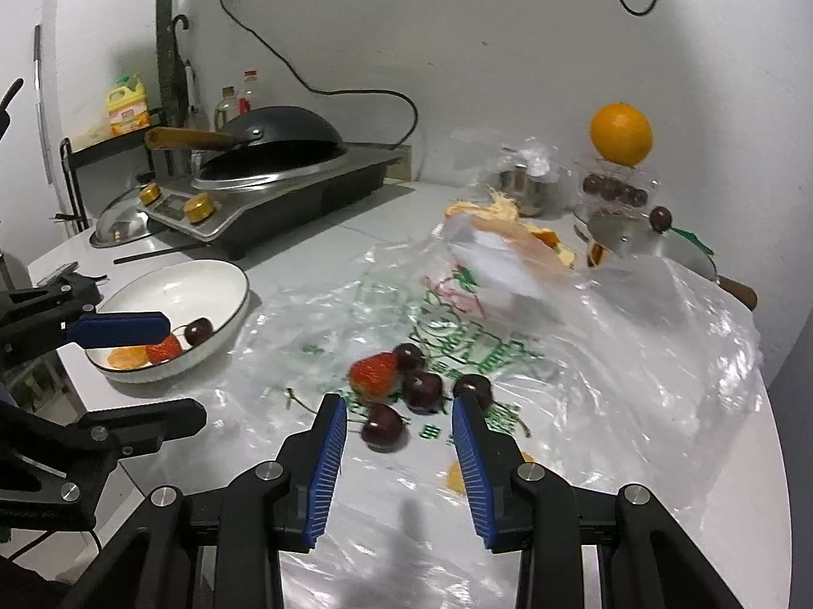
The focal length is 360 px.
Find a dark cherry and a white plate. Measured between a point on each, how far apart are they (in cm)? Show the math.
Dark cherry: pixel (470, 383), depth: about 23.8 cm
White plate: pixel (190, 290), depth: about 36.2 cm
Gap in the image plane: about 29.3 cm
Depth gap = 36.2 - 23.8 = 12.4 cm
Straight-line distance = sqrt(gap in the image plane^2 + depth gap^2) = sqrt(29.3^2 + 12.4^2) = 31.8 cm
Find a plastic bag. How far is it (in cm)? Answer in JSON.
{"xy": [621, 373], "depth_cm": 18.2}
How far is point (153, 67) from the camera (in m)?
0.813
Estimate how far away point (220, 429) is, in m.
0.221
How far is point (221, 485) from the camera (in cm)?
18.6
